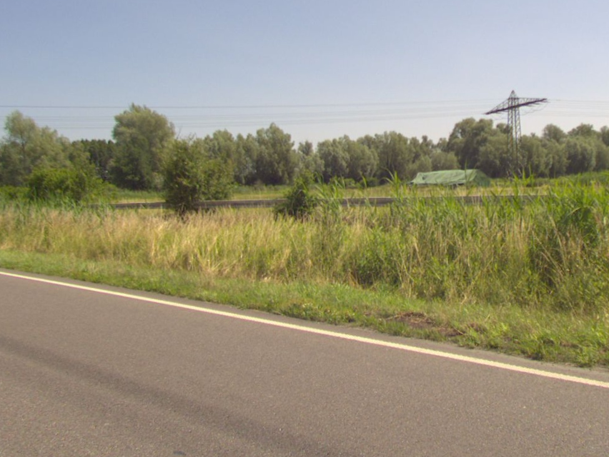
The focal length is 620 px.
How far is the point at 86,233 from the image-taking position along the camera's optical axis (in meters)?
19.3

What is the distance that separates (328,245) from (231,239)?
8.82 ft

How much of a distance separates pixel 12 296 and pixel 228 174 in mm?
17862

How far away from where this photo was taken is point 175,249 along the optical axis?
1424cm

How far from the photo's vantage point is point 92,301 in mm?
9618

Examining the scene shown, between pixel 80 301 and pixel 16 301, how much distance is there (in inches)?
38.6

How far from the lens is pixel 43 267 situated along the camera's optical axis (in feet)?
46.0

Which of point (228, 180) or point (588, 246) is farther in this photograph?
point (228, 180)

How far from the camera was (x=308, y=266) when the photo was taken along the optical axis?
11.4 meters

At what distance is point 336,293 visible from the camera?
9.14 metres

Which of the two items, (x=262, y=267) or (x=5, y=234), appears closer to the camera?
(x=262, y=267)

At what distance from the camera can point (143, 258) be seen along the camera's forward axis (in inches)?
580

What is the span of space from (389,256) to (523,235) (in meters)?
2.98

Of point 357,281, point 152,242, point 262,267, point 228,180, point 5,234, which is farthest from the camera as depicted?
point 228,180

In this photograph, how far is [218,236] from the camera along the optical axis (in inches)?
554

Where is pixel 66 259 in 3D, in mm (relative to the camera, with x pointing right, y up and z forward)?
(-6053, -742, 16627)

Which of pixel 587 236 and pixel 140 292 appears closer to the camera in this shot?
pixel 587 236

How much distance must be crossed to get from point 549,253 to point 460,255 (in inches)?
56.5

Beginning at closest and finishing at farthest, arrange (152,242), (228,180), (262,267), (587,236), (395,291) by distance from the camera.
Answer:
1. (587,236)
2. (395,291)
3. (262,267)
4. (152,242)
5. (228,180)

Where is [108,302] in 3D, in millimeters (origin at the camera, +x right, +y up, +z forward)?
(-2845, -1042, 9518)

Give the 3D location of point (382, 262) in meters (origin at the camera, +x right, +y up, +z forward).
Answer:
(1.30, -0.54, 10.23)

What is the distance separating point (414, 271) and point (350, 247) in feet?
6.66

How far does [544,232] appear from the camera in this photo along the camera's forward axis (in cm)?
868
